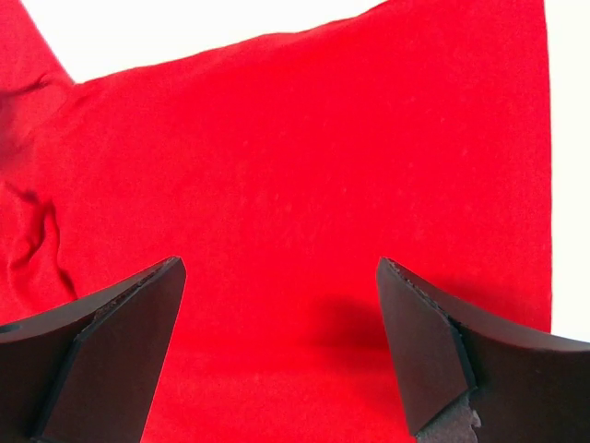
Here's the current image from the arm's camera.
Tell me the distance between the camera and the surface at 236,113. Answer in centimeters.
About 26.9 centimeters.
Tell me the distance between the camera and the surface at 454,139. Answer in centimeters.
About 21.4 centimeters.
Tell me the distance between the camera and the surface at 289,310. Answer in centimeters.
About 26.1 centimeters.
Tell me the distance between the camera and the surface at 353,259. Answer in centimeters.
About 24.1 centimeters.
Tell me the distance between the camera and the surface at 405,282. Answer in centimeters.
About 11.6 centimeters.
